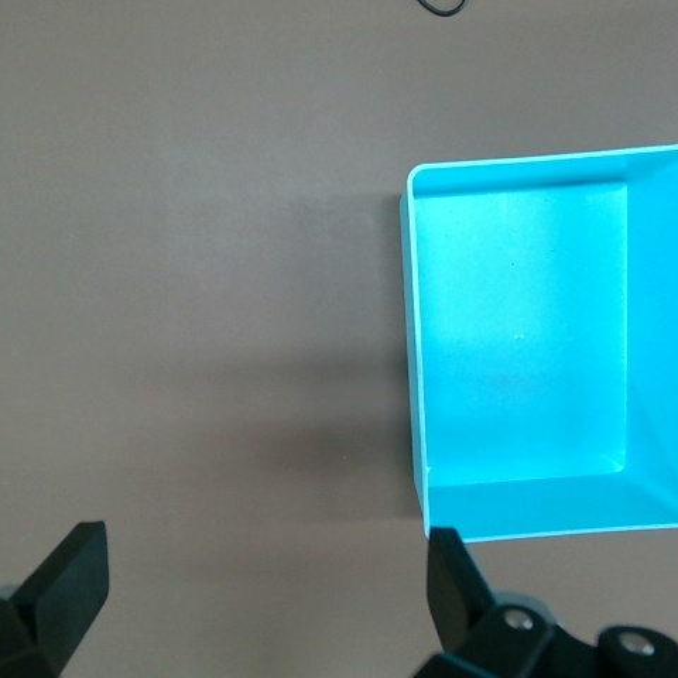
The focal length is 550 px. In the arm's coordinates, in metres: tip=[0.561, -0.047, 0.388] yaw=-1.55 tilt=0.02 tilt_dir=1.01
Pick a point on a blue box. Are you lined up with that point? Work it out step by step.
Blue box: pixel (417, 355)
Going straight down, the gripper lands at: (301, 360)
Error right in the picture ≈ 0.100 m
Error up in the picture ≈ 0.015 m
Picture right, in the arm's axes = (cos(yaw), sin(yaw)) = (cos(-1.55), sin(-1.55)) = (0.021, -1.000)
Picture up, in the arm's axes = (-sin(yaw), cos(yaw)) = (1.000, 0.021)
Move = error right × picture right + error up × picture up = 0.100 × (0.021, -1.000) + 0.015 × (1.000, 0.021) = (0.017, -0.100) m
New position = tip + move = (0.561, -0.047) + (0.017, -0.100) = (0.578, -0.147) m
Length of the move = √(0.017² + (-0.100)²) = 0.101 m
Lined up (within 0.02 m)? 0.101 ≥ 0.02, so no
